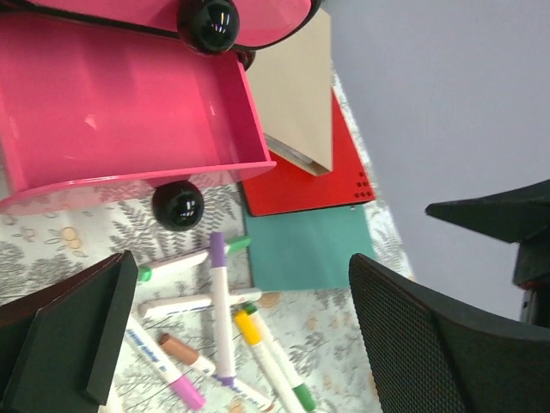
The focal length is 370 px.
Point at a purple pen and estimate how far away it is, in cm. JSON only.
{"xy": [219, 273], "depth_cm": 30.7}
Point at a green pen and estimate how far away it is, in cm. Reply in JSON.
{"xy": [171, 266], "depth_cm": 29.0}
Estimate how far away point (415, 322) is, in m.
0.089
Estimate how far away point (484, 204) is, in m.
0.283
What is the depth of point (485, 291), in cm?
64.7
